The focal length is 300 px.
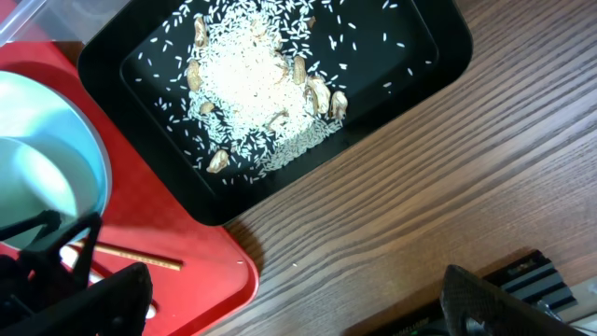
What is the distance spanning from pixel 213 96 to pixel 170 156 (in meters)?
0.072

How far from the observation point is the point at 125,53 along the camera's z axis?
0.274 meters

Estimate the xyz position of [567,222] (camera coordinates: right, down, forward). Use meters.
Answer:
(0.263, 0.053, 0.289)

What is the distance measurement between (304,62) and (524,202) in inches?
9.72

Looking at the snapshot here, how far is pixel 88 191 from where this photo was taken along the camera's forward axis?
293mm

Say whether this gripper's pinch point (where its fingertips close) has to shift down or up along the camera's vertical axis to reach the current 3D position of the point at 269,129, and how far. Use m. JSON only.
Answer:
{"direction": "up", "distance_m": 0.070}

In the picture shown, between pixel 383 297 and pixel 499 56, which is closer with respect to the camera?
pixel 499 56

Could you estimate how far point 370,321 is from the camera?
350 mm

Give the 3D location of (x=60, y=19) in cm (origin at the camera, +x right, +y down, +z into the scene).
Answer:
(-16.3, -10.2, 20.7)

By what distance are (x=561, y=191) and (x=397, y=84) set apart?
187mm

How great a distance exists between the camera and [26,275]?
0.224m

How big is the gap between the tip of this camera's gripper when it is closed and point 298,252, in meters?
0.242

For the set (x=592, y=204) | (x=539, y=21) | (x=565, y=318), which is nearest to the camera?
(x=539, y=21)

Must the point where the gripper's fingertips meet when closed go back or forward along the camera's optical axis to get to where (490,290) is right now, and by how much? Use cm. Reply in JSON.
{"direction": "back", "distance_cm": 2.2}

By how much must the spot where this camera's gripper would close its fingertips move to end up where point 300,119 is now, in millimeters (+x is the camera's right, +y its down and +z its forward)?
(5, -79, 184)

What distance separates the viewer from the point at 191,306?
36.7 cm

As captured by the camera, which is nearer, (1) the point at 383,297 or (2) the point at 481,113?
(2) the point at 481,113

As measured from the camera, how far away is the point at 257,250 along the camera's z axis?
0.334 m

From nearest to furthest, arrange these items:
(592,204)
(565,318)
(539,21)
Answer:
(539,21)
(592,204)
(565,318)

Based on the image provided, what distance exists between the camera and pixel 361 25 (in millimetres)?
250

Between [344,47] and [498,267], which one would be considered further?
[498,267]

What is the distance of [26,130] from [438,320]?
1.534 feet

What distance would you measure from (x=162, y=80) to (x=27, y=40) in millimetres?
98

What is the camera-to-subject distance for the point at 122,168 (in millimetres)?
316

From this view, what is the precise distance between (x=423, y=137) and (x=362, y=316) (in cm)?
21.6

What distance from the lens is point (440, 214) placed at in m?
0.300

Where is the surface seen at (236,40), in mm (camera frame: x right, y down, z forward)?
(-51, -110, 262)
